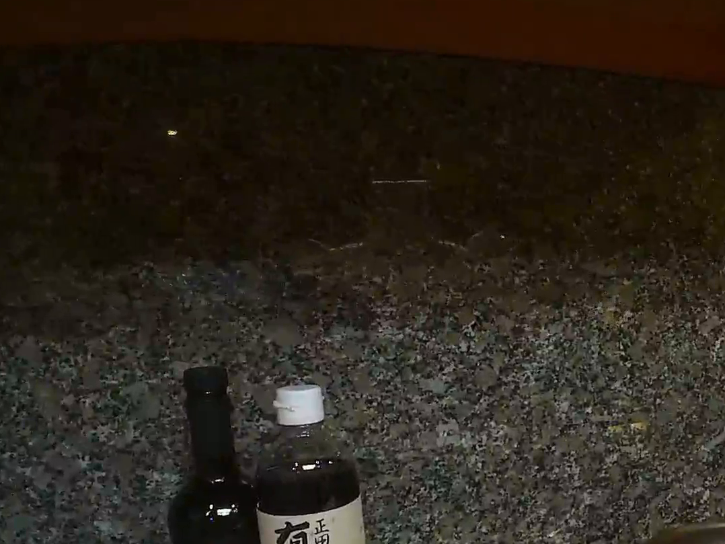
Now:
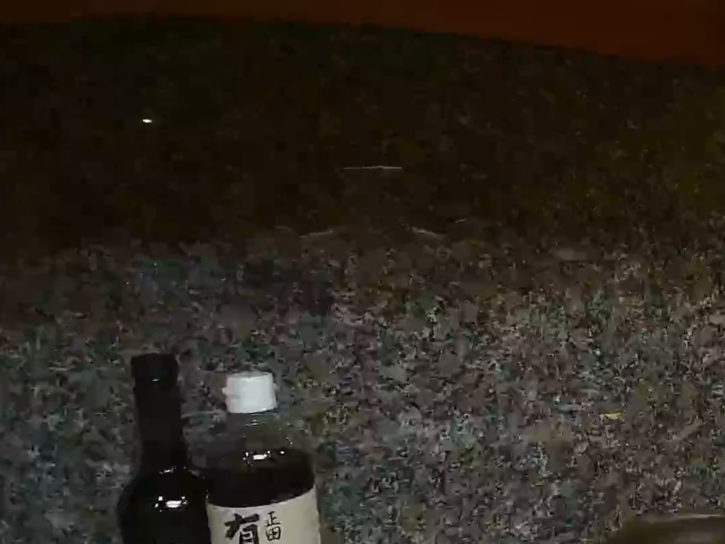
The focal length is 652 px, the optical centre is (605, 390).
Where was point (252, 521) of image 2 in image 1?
[302, 528]
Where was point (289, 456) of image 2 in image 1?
[337, 466]
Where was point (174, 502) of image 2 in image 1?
[225, 510]
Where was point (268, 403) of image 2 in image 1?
[317, 415]
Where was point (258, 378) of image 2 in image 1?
[307, 391]
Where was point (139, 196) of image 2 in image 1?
[189, 214]
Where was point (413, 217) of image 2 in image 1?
[451, 235]
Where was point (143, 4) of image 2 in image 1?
[191, 29]
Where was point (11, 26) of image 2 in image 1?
[58, 48]
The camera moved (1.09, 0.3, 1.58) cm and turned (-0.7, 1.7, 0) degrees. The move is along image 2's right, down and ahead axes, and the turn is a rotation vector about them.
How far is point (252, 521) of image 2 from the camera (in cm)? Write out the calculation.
Same point in image 1: (302, 528)
Lens distortion: too large to triangulate
Depth by eye ≈ 38.3 cm
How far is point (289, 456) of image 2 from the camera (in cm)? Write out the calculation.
Same point in image 1: (337, 466)
Lens distortion: too large to triangulate
Depth by eye ≈ 40.7 cm
